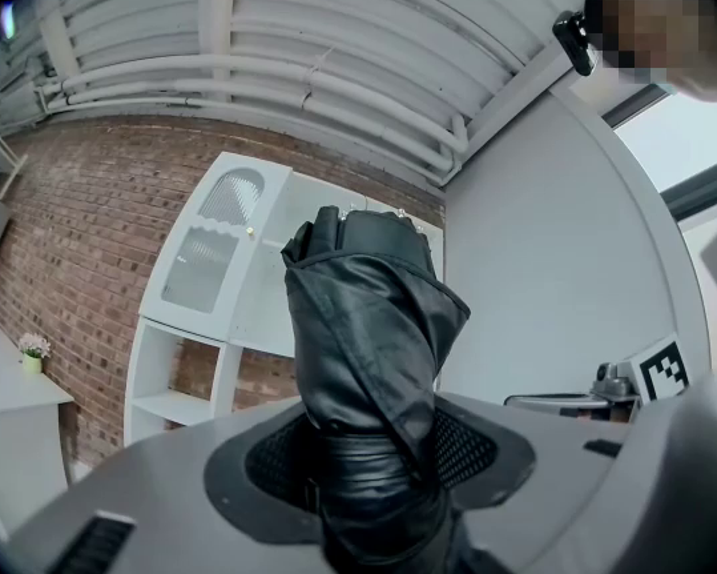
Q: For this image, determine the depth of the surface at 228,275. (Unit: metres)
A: 0.533 metres.
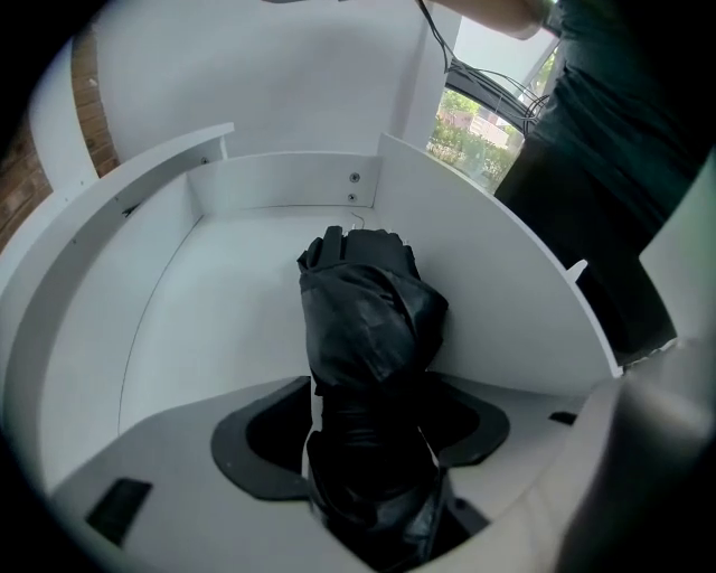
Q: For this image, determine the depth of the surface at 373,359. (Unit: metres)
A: 0.075 metres.
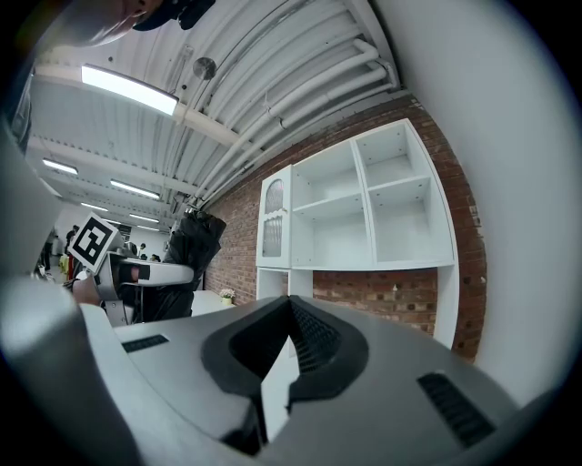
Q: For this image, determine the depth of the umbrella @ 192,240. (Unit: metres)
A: 0.185 metres.
